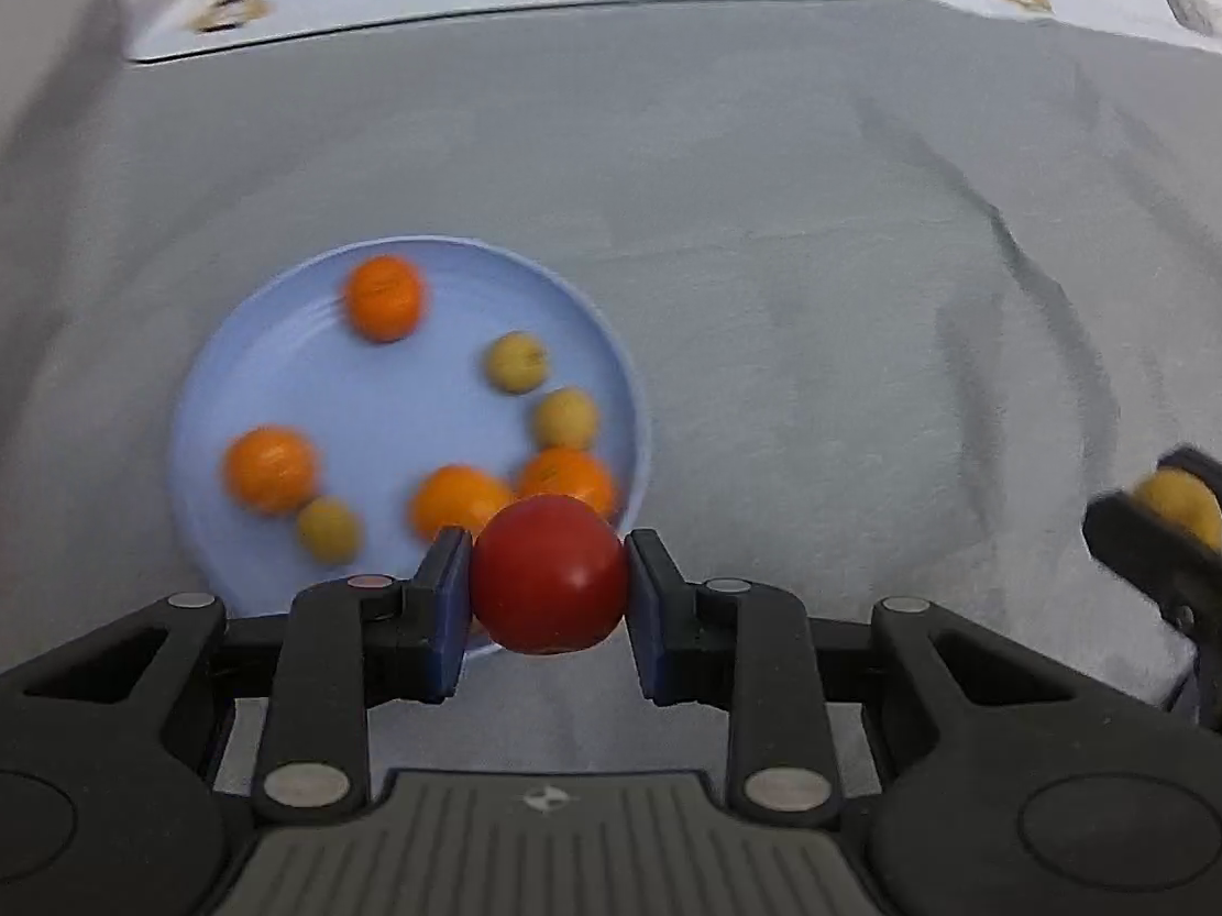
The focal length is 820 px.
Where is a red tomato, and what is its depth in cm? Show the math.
Location: (549, 565)
Opposite edges: (548, 495), (548, 653)
Size in the image = 653 − 495 = 158 px
Physical size ≈ 2.8 cm
Distance from the camera = focal length × physical size ÷ size in the image = 820 × 2.8 ÷ 158 = 14.5 cm
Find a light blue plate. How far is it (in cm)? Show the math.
Location: (414, 406)
Opposite edges: (170, 461), (626, 356)
Size in the image = √((626 − 170)² + (461 − 356)²) = 468 px
Physical size ≈ 19.8 cm
Distance from the camera = focal length × physical size ÷ size in the image = 820 × 19.8 ÷ 468 = 34.7 cm
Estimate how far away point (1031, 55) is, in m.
0.502
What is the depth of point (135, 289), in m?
0.385
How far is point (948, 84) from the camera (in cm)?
48.0
